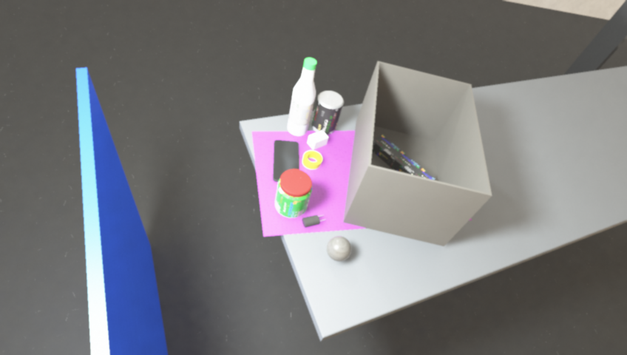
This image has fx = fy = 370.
From the spot at (217, 4) to the plug at (312, 220) it is 223 cm.
In the comparison between the jar at (293, 193) and the spot at (455, 171), the closer to the camera is the jar at (293, 193).
The vector from the box at (397, 157) to the spot at (455, 171) has a length of 16 cm.
How much farther the box at (397, 157) is than the plug at (312, 220) from the camera: 15 cm.
distance from the jar at (293, 193) to the can at (327, 112) is roughly 31 cm
The estimated distance from the spot at (389, 336) to the spot at (412, 166) is 70 cm.
